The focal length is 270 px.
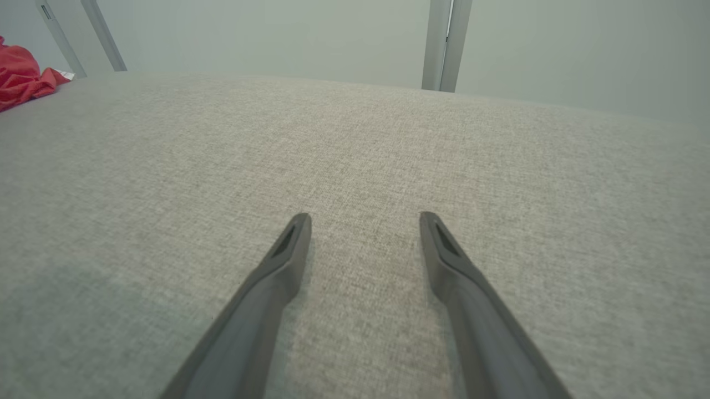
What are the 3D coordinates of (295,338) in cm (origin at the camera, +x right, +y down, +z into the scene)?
(-1.8, 4.4, 8.4)

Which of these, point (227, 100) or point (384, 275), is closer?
point (384, 275)

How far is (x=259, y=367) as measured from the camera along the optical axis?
0.063 meters

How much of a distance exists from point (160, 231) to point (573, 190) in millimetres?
194

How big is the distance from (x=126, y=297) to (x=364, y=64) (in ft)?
1.995

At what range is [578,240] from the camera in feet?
0.351

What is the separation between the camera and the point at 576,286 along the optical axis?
93mm

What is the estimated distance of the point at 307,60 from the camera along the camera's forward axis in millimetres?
643

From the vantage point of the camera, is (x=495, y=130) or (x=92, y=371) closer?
(x=92, y=371)

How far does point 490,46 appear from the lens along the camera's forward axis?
1.644ft

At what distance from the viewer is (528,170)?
0.471 feet

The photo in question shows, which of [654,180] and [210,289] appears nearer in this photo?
[210,289]

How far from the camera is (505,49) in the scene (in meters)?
0.494

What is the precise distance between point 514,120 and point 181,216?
0.217m

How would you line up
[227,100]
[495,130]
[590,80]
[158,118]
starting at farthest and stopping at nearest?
[590,80] > [227,100] > [158,118] > [495,130]

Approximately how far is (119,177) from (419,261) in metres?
0.171

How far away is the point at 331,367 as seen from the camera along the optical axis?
78mm

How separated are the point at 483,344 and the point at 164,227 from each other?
0.131 m

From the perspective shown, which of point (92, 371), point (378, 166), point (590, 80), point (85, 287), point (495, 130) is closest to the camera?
point (92, 371)

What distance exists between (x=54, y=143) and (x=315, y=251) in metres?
0.241

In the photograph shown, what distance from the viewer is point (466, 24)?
0.494m

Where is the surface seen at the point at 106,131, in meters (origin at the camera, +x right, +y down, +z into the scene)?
(-0.192, -0.052, 0.206)

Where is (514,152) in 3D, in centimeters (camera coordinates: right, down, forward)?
(9.4, -2.7, 15.9)
